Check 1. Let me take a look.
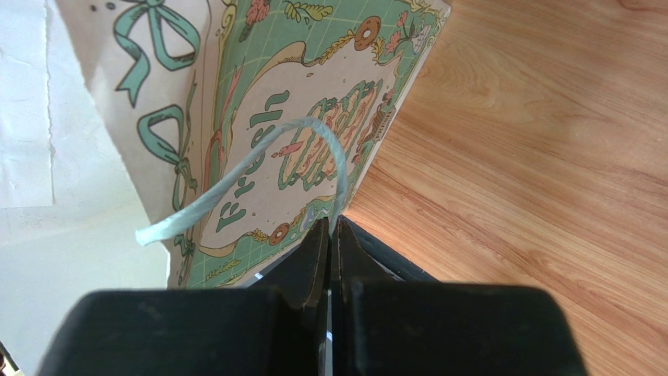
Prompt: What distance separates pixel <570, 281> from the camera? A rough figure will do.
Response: About 265 mm

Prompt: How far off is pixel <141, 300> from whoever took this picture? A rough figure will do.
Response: About 33 mm

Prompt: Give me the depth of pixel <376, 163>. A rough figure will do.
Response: About 327 mm

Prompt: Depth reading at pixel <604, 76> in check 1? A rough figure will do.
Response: About 218 mm

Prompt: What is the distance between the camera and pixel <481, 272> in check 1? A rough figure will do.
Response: About 302 mm

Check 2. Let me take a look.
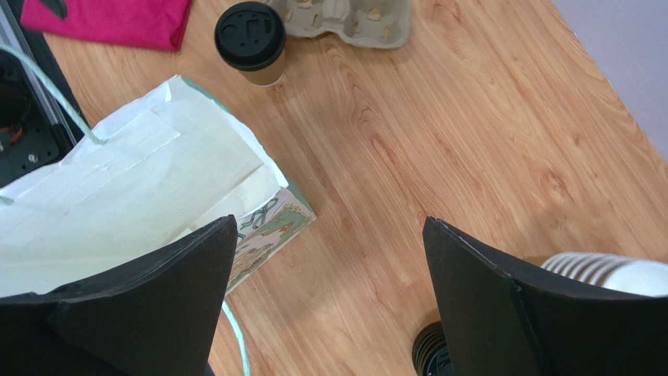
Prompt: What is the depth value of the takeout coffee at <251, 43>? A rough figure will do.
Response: About 402 mm

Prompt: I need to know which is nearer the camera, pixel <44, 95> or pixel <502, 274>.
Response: Pixel <502, 274>

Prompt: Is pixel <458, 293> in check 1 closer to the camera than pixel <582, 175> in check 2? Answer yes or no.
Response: Yes

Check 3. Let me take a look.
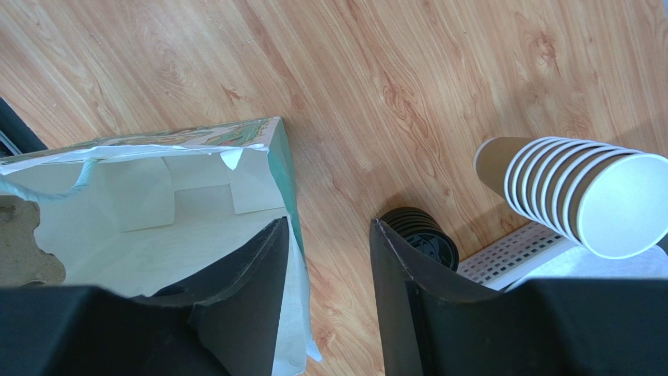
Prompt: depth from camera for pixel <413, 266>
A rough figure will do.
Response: About 90 mm

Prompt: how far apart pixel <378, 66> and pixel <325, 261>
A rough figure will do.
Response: About 255 mm

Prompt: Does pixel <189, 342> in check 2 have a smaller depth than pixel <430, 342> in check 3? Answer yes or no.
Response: No

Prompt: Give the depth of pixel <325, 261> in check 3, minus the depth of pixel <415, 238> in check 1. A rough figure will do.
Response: 124 mm

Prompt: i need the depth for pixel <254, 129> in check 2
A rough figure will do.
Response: About 498 mm

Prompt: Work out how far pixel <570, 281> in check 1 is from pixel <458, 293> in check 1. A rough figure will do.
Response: About 300 mm

